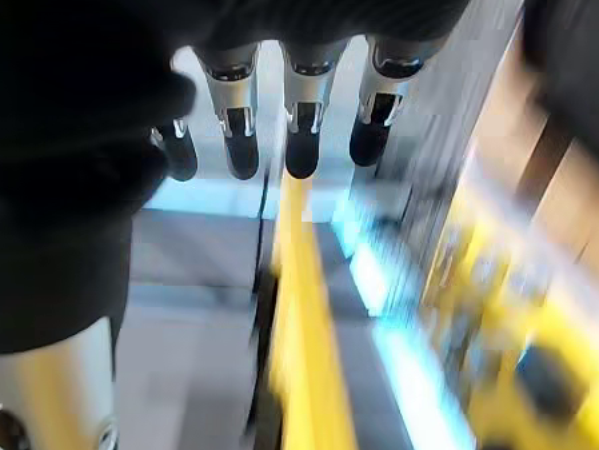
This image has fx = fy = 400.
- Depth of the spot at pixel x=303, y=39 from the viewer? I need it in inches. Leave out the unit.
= 3.0
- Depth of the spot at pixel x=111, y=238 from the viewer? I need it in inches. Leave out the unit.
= 2.8
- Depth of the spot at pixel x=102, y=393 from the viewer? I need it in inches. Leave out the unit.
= 3.6
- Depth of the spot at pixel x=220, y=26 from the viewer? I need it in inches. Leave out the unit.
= 2.7
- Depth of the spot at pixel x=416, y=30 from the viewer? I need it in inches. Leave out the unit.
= 3.0
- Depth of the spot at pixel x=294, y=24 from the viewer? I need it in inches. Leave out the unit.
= 2.9
